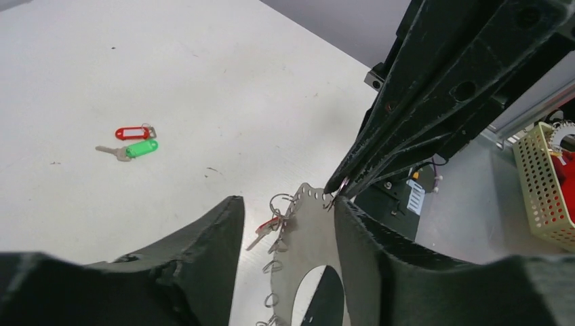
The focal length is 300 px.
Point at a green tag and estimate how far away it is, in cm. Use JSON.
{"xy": [146, 146], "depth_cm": 45.7}
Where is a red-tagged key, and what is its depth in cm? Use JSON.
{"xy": [128, 132], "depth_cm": 46.0}
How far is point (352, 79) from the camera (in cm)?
70.4
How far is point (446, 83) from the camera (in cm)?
13.5
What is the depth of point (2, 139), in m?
0.402
